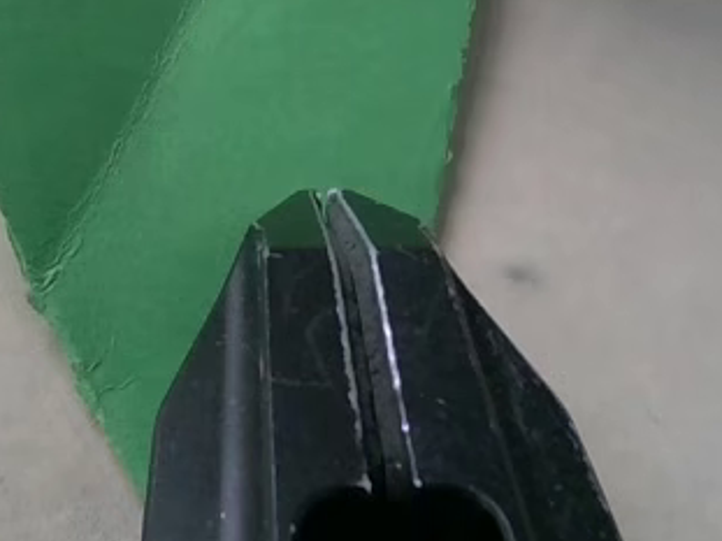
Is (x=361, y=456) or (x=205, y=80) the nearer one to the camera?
(x=361, y=456)

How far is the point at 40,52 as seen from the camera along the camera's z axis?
106 mm

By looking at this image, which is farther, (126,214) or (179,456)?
(126,214)

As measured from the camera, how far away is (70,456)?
93 millimetres

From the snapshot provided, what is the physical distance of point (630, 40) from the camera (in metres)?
0.150

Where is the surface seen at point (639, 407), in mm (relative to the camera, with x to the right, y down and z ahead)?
(32, 15, 113)

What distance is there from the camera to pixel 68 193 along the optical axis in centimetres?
10.2

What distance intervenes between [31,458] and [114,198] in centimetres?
3.0

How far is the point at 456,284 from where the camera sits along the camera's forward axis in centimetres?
7.6

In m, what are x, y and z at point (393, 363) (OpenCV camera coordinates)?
(0.002, 0.006, 0.067)

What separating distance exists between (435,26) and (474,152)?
0.020 metres

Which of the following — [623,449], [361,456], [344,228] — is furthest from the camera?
[623,449]

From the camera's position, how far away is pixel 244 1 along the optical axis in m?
0.123

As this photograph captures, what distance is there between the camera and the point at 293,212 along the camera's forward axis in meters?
0.093

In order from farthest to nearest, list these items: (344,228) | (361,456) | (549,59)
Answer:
(549,59), (344,228), (361,456)

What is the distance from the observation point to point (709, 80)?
0.149 metres

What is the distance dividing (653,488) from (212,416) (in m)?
0.060

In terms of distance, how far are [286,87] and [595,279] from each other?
0.046m

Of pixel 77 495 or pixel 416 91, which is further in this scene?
pixel 416 91

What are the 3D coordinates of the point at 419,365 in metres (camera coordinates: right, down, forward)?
(0.004, 0.007, 0.067)

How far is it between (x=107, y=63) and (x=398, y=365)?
0.063 metres

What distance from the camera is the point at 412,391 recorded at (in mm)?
65

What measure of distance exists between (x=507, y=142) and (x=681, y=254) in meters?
0.027
